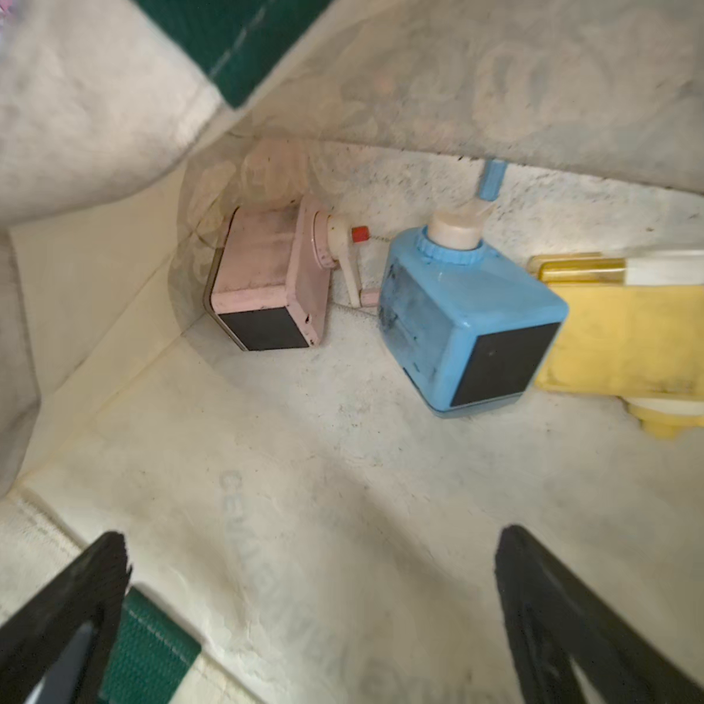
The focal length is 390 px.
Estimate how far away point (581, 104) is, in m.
0.174
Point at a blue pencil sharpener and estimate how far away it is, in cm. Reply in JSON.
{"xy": [471, 318], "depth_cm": 16.0}
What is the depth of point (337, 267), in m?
0.254
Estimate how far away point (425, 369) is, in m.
0.183
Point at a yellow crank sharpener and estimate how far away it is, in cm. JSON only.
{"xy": [652, 341], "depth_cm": 17.1}
